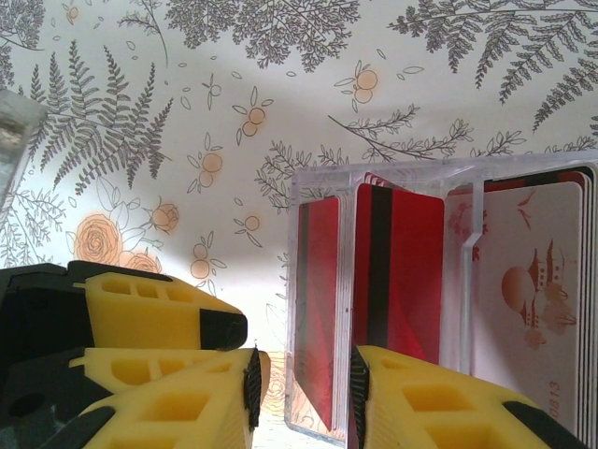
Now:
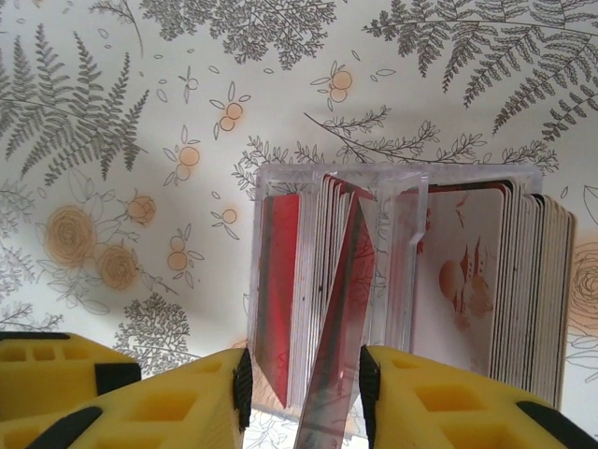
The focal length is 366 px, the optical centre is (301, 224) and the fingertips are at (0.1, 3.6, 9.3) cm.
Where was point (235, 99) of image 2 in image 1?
[258, 104]
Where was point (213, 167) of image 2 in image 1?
[236, 174]
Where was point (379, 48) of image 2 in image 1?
[406, 45]
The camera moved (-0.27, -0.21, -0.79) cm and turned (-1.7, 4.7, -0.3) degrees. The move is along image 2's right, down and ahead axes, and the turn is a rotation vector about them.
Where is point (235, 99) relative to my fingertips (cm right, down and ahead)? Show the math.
In image 1: (258, 104)
Lens distortion: small
With the camera's turn undone = (258, 104) rotated by (1.7, -4.7, 0.3) degrees = (227, 90)
Shift in y = 90 - 99 = -9 px, too small to triangulate
Estimated depth ≈ 20.4 cm
Right of the camera = (x - centre x) · depth / focal length = (235 - 301) · 20.4 / 366 = -3.7 cm
Down from the camera = (y - centre y) · depth / focal length = (99 - 224) · 20.4 / 366 = -7.0 cm
Offset = (right, down, depth) - fingertips = (-3.7, -7.0, 20.4) - (0.1, 3.6, 9.3) = (-3.8, -10.6, 11.1) cm
Would the fingertips close on that exact spot? no
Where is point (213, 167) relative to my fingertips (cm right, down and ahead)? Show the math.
In image 1: (236, 174)
Lens distortion: small
With the camera's turn undone = (236, 174) rotated by (1.7, -4.7, 0.3) degrees = (204, 161)
Shift in x = 204 - 213 = -9 px, too small to triangulate
Estimated depth ≈ 20.7 cm
Right of the camera = (x - centre x) · depth / focal length = (213 - 301) · 20.7 / 366 = -5.0 cm
Down from the camera = (y - centre y) · depth / focal length = (167 - 224) · 20.7 / 366 = -3.2 cm
Offset = (right, down, depth) - fingertips = (-5.0, -3.2, 20.7) - (0.1, 3.6, 9.3) = (-5.1, -6.8, 11.4) cm
Would the fingertips close on that exact spot? no
